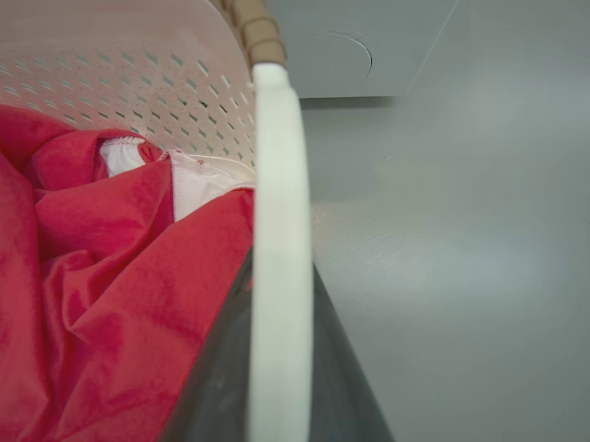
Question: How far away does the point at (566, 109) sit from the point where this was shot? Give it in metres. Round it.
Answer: 0.33 metres

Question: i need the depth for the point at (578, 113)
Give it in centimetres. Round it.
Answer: 33 centimetres

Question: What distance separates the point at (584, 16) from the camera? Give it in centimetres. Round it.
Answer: 35 centimetres

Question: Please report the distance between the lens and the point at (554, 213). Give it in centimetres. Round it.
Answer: 29 centimetres

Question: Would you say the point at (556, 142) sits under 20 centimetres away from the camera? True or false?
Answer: False

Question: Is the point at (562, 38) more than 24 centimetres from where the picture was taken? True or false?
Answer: True

